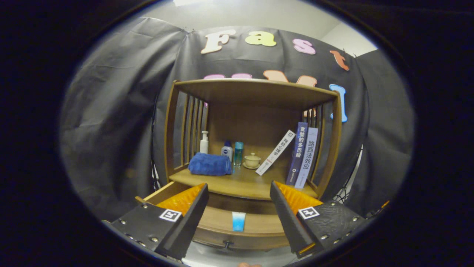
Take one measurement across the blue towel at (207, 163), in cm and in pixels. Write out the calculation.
Real span ~ 16.3 cm
Endpoints: (189, 162), (231, 166)
Apparent span = sqrt((231 - 189)**2 + (166 - 162)**2) = 42 px
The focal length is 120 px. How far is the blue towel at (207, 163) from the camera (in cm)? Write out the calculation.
Depth = focal length * real span / apparent span = 120 * 16.3 / 42 = 46.6 cm
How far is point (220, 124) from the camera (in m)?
0.661
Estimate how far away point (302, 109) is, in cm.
54.4
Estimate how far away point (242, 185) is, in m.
0.391
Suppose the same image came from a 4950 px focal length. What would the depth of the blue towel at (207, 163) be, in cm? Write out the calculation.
Depth = focal length * real span / apparent span = 4950 * 16.3 / 42 = 1921.1 cm
